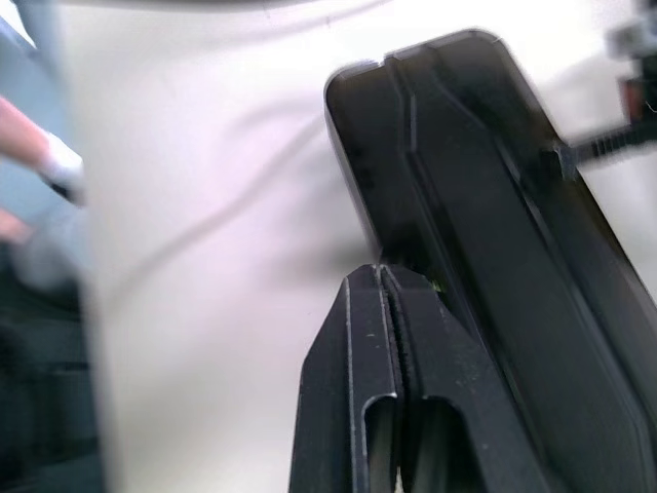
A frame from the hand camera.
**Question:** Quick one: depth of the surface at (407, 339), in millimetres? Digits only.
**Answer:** 65

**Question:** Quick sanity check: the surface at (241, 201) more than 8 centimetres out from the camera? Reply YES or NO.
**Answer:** YES

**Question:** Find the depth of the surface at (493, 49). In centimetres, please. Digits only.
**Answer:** 16.7

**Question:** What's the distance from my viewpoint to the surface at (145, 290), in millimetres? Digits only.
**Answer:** 173

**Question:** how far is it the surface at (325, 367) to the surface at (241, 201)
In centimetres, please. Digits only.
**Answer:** 13.1

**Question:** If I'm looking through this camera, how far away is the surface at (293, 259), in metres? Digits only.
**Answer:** 0.172

